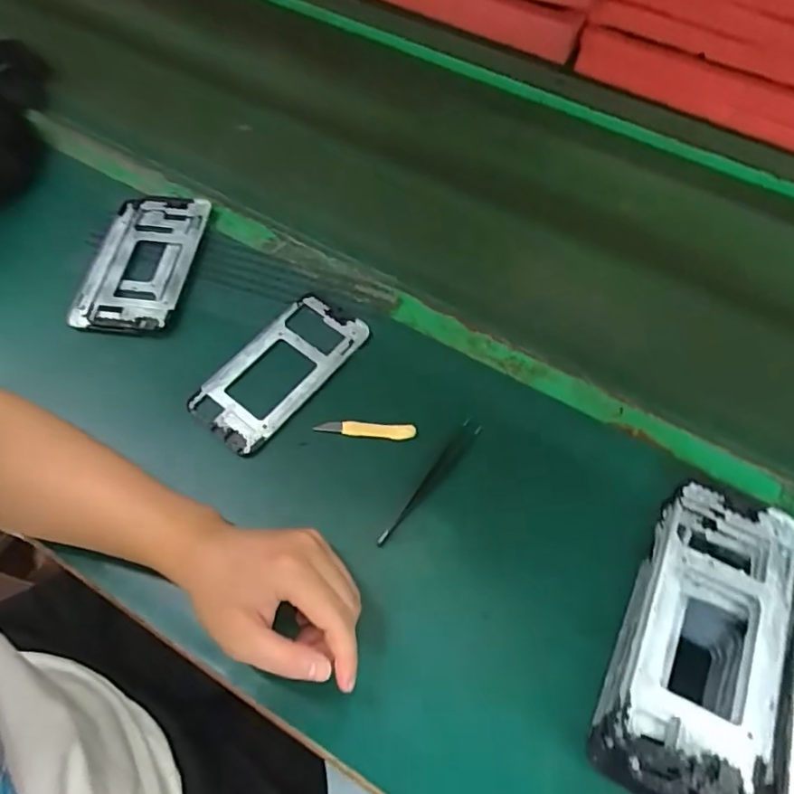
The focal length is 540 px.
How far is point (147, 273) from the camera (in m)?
0.496
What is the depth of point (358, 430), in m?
0.435
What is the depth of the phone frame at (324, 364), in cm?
46.0
